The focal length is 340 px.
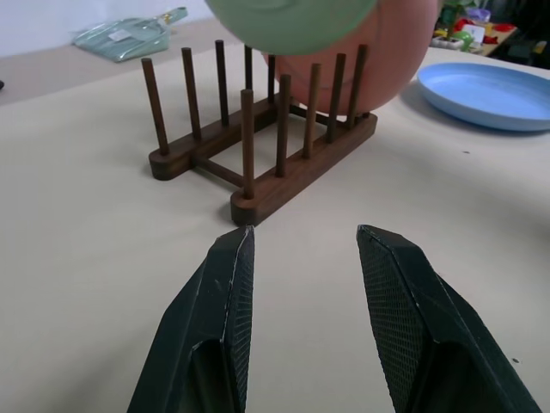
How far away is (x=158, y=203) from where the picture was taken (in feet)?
0.863

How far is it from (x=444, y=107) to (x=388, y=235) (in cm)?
37.7

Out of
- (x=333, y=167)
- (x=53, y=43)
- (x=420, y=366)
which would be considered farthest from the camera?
(x=53, y=43)

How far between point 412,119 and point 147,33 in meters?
0.469

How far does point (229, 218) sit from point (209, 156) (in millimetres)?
86

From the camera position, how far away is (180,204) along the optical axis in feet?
0.865

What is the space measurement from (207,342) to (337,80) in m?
0.258

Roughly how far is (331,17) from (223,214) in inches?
6.10

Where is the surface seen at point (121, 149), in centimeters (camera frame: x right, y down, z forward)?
(-14.4, -5.5, 32.3)

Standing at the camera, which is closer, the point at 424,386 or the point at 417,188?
the point at 424,386

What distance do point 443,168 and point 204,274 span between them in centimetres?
30.7

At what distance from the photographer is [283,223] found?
252mm

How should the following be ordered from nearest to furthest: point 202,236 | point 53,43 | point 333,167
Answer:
point 202,236, point 333,167, point 53,43

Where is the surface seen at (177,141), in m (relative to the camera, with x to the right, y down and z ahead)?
(-0.086, -0.059, 0.306)

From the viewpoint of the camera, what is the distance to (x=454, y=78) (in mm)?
500

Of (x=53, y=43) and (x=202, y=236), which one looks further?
(x=53, y=43)

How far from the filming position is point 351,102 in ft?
1.042

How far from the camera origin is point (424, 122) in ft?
1.309

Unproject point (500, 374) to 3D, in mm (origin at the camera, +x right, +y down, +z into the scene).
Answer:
(39, 29, 57)

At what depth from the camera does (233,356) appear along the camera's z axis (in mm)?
64

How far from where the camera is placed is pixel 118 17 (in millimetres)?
640

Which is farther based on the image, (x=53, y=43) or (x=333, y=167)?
(x=53, y=43)

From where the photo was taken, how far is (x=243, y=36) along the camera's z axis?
0.902 ft
